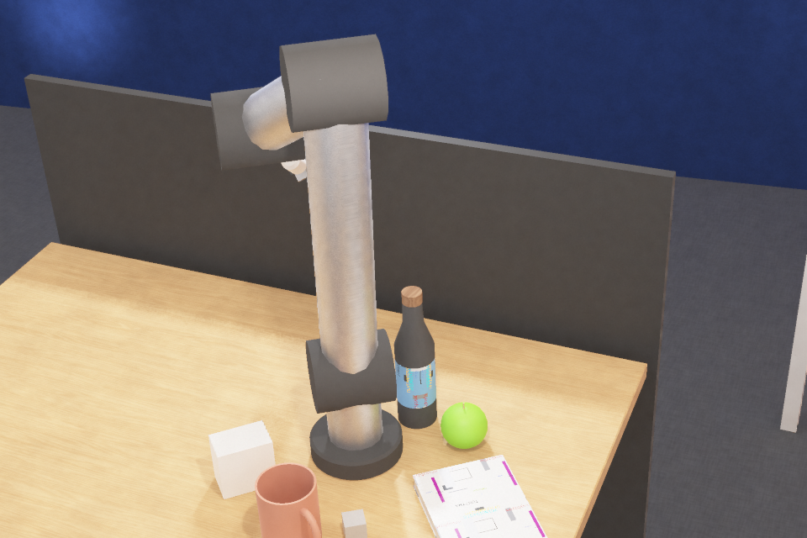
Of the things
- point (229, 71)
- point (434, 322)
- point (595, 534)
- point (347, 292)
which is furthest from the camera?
point (229, 71)

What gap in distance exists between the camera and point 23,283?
2.338 m

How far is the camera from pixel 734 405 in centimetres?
323.0

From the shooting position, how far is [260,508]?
1713 mm

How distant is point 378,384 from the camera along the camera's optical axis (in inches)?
70.65

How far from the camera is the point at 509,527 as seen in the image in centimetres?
174.2

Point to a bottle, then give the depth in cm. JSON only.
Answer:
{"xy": [414, 365], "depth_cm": 188.7}

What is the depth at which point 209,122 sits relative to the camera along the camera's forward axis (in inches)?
86.64

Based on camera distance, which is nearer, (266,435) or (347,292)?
(347,292)

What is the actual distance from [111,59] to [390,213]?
2.753m

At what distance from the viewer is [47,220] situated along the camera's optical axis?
4.144 meters

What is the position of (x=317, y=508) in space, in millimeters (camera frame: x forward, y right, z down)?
(1731, -116, 322)

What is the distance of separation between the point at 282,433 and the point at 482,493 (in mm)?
338

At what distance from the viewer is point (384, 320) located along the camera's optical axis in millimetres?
2194

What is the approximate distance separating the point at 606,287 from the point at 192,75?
2.805 meters

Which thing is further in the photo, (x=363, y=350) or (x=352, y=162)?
(x=363, y=350)

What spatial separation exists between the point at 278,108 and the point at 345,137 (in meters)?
0.100

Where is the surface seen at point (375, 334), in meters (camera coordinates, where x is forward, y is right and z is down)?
(1.776, -0.039, 0.090)
